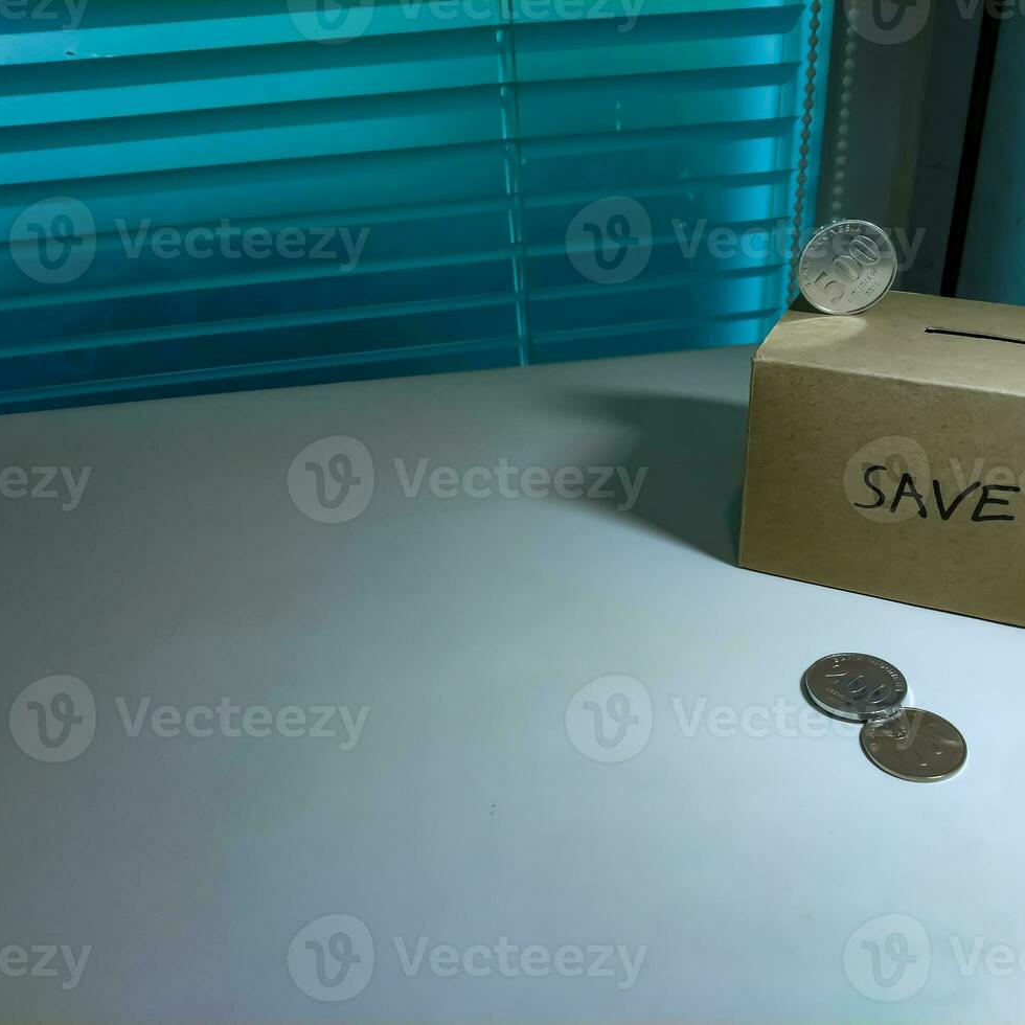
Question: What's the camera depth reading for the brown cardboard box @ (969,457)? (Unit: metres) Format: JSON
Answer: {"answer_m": 0.41}

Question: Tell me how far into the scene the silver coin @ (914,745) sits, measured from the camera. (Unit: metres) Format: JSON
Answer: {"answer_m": 0.39}

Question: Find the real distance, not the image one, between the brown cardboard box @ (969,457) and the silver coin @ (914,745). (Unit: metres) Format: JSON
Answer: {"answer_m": 0.08}

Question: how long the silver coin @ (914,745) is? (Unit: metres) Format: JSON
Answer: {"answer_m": 0.03}

